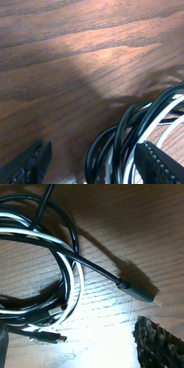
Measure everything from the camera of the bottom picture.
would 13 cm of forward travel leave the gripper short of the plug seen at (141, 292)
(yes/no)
no
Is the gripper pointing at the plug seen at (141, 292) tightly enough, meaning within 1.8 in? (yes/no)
no
